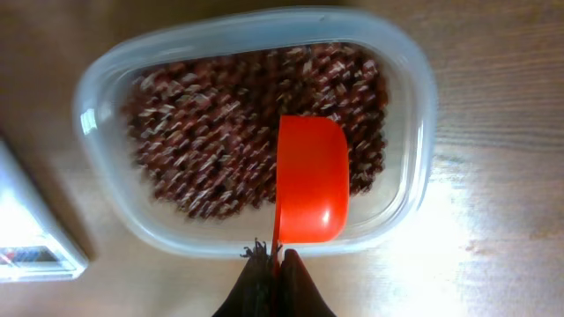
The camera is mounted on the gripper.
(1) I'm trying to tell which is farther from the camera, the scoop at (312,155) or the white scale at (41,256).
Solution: the white scale
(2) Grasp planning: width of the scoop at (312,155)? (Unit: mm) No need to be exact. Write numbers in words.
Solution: twenty-nine millimetres
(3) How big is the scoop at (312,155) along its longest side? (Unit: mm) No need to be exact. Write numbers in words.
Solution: fifty-four millimetres
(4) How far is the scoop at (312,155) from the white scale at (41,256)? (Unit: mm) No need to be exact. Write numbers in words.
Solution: three hundred six millimetres
